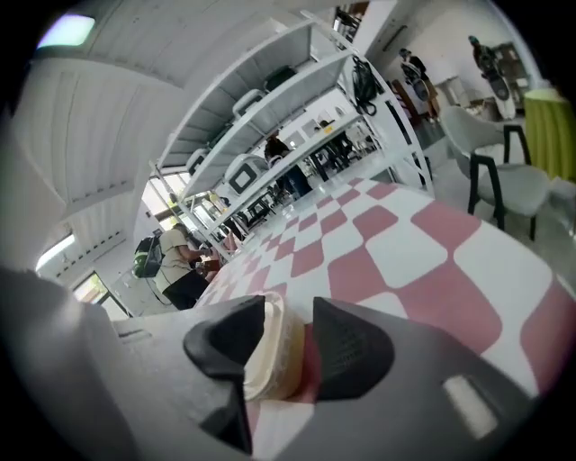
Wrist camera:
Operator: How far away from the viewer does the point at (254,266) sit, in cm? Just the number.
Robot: 45.7
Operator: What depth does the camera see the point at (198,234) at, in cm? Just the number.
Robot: 472.3
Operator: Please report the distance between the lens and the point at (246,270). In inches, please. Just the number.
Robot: 18.6
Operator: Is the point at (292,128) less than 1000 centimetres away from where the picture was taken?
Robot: yep
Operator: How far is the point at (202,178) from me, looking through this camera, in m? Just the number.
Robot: 1.152
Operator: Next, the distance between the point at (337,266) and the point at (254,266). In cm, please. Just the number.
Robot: 32.7
